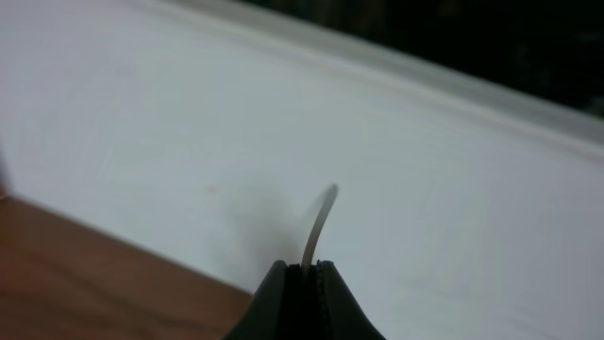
Tell me the distance from the viewpoint to the spot at pixel (113, 260).
Somewhere near 458 millimetres.
Tell me the distance from the viewpoint to the spot at pixel (131, 78).
Somewhere near 352 millimetres.
Tell me the distance from the viewpoint to the spot at pixel (547, 289).
Somewhere near 336 millimetres.
Tell me the distance from the viewpoint to the spot at pixel (169, 316).
Somewhere near 412 millimetres.
Tell me the distance from the viewpoint to the spot at pixel (209, 24).
Somewhere near 301 millimetres.
Tell me the distance from the viewpoint to the spot at pixel (543, 246).
Somewhere near 316 millimetres.
Report the depth value at the spot at pixel (204, 284).
Its depth is about 465 millimetres.
What's the straight distance from the spot at pixel (169, 316) over to the spot at pixel (543, 246)?
That's roughly 458 millimetres.
